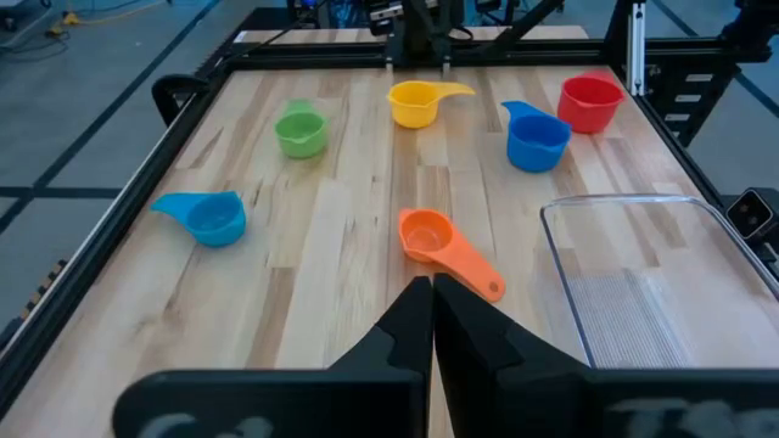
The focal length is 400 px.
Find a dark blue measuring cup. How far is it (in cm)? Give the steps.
Location: (539, 133)
Endpoints: (515, 164), (541, 111)
Apparent size = √((541 - 515)² + (164 - 111)²) = 59 px
Real size ≈ 8.4 cm
Distance = focal length · real size / apparent size = 400 · 8.4 / 59 = 56.9 cm
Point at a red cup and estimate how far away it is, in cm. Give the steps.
Location: (590, 96)
Endpoints: (562, 86), (613, 115)
Apparent size = √((613 - 562)² + (115 - 86)²) = 59 px
Real size ≈ 8.5 cm
Distance = focal length · real size / apparent size = 400 · 8.5 / 59 = 57.6 cm
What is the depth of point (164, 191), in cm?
53.0
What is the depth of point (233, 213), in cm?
47.4
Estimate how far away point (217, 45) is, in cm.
287.4
